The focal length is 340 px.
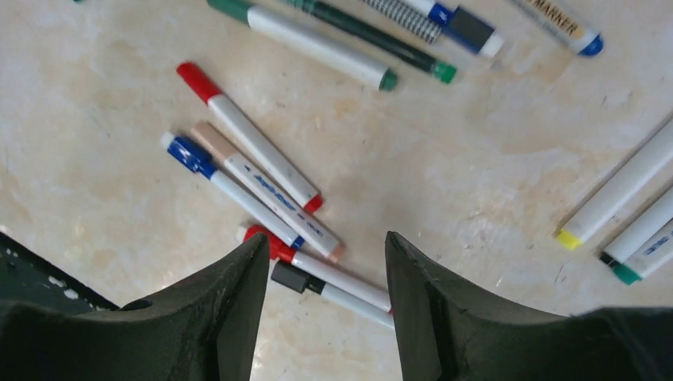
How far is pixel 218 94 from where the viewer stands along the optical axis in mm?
210

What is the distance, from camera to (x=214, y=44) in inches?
8.37

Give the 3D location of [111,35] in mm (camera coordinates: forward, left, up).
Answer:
(226, 150, 105)

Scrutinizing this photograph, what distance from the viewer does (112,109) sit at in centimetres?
23.5

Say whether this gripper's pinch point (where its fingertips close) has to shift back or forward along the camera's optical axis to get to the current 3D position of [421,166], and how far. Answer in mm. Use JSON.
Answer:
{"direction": "forward", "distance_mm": 49}

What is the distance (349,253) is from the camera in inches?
8.46

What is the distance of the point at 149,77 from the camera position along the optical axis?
0.225 m

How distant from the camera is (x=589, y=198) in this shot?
0.183 m

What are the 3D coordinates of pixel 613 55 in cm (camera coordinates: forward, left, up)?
(17.0, -13.9, 6.9)

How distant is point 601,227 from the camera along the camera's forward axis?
180mm

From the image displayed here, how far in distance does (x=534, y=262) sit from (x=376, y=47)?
0.494 ft

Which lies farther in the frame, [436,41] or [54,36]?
[54,36]

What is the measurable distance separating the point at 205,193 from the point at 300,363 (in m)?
0.133

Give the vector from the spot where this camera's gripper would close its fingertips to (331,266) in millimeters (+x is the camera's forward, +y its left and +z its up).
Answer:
(66, -1, -26)

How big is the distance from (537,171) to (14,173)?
366mm

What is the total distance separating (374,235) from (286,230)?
0.055 meters

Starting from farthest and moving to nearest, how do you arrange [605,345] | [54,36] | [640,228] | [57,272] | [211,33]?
[57,272]
[54,36]
[211,33]
[640,228]
[605,345]

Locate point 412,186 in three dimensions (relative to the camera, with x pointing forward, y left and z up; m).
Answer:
(0.201, -0.044, 0.003)

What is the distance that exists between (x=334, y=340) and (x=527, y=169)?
15.8cm

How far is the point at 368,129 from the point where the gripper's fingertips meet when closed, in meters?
0.081

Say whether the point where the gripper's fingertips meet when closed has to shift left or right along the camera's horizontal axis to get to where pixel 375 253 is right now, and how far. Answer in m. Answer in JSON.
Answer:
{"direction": "right", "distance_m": 0.028}

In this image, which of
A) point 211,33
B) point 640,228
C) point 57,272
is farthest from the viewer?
point 57,272

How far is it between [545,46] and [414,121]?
75 millimetres

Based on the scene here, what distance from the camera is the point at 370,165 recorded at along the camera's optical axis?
8.04 inches

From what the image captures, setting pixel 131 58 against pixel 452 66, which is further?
pixel 131 58

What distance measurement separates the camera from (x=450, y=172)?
0.641 feet

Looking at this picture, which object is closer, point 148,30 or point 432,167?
point 432,167
